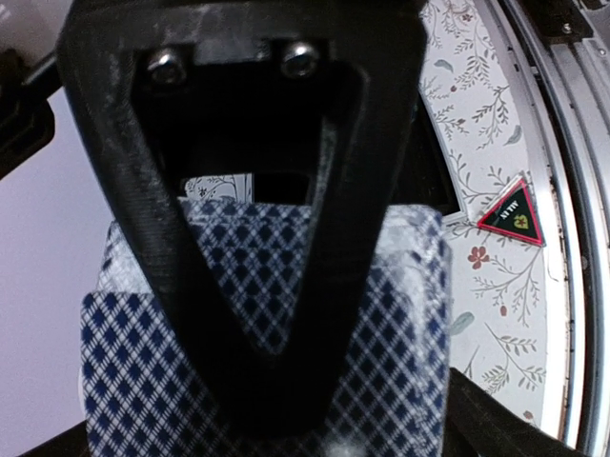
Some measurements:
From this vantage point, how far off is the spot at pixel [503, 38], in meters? 0.293
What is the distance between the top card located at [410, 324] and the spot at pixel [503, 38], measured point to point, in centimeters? 40.3
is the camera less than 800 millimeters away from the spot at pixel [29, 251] yes
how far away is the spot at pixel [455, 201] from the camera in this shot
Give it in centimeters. 23.5
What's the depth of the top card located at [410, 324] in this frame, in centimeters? 5.6
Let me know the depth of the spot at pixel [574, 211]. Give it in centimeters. 21.7
